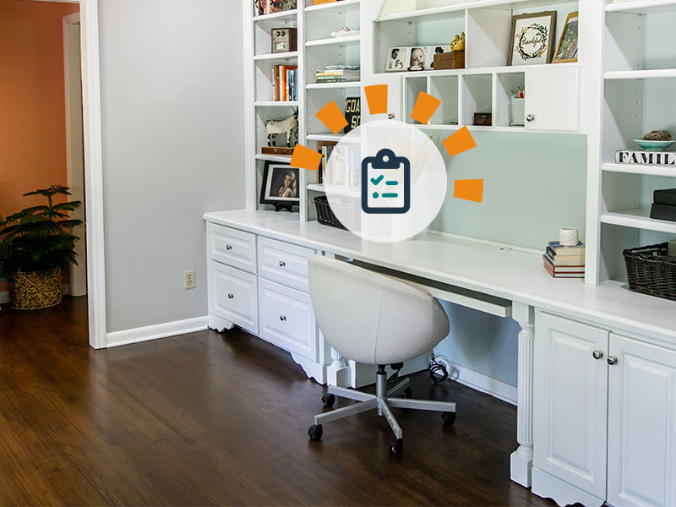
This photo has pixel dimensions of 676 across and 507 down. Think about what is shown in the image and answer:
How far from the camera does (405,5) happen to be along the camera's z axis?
13.1 ft

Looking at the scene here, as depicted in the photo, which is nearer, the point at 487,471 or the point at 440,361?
the point at 487,471

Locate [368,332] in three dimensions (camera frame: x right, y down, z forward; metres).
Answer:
(0.12, 0.31, 3.29)

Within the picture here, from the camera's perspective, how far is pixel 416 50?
399 centimetres

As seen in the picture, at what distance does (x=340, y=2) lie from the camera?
4327mm

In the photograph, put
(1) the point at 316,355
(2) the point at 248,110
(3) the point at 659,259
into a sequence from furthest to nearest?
(2) the point at 248,110, (1) the point at 316,355, (3) the point at 659,259

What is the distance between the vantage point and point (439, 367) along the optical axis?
164 inches

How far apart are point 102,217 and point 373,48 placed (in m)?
1.84

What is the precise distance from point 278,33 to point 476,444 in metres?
2.80

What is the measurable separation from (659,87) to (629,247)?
602mm

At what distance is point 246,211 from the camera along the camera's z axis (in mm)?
5234

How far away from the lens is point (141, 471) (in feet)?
10.5

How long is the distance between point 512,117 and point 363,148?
1059mm

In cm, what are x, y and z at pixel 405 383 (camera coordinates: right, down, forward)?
(31, 59, 378)

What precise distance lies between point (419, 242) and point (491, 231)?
1.20 feet

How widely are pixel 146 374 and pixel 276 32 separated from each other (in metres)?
2.13

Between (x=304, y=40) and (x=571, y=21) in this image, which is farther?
(x=304, y=40)

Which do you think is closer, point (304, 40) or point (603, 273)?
point (603, 273)

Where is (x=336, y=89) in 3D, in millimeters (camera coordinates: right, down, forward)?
(-6, -925, 4735)

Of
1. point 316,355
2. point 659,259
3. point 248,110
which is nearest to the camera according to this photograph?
point 659,259

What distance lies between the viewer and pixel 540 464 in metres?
2.90

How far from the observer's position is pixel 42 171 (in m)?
6.12

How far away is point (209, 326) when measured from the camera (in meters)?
5.25
